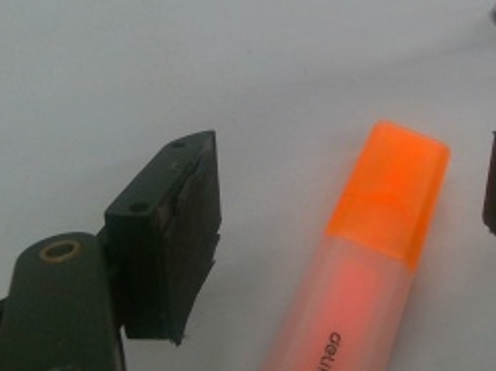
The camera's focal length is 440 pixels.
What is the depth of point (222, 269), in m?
0.12
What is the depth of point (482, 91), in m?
0.16
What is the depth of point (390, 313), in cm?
9.9
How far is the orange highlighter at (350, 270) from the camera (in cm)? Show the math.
Real size ≈ 2.3 cm
Opposite edges: (316, 255), (406, 296)
Size in pixels = √((406 − 316)² + (296 − 255)²) = 99 px
Distance from the camera = focal length × real size ÷ size in pixels = 440 × 2.3 ÷ 99 = 10.2 cm
